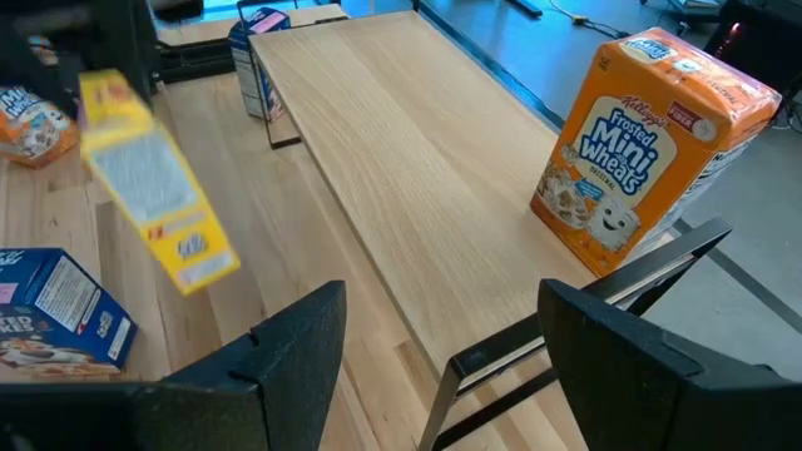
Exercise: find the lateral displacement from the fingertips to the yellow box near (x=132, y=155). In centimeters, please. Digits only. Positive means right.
-16.1
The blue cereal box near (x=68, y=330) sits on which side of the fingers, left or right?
left
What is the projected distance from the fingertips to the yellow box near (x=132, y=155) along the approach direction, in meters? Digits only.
0.122
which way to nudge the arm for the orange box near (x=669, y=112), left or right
right
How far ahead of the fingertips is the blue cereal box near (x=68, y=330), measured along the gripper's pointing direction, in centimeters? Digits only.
13.6
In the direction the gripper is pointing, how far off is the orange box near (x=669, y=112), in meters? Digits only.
0.093
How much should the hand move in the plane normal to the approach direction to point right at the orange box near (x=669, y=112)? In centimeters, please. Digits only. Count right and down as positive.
10.8, -4.0
